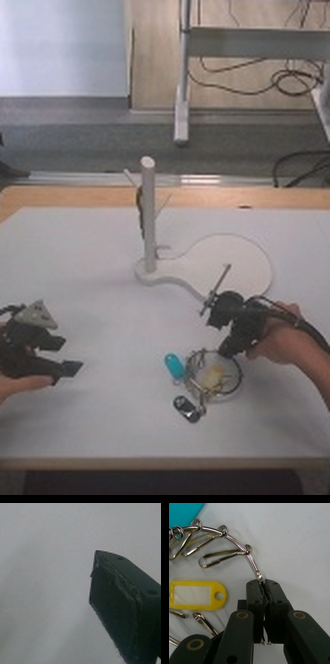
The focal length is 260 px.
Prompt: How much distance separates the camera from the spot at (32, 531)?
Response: 0.158 meters

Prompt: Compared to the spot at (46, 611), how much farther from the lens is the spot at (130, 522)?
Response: 0.034 meters

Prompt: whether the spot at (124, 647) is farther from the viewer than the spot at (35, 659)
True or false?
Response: false

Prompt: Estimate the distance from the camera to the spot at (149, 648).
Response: 0.089 meters

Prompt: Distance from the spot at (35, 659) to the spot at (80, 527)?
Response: 0.085 meters

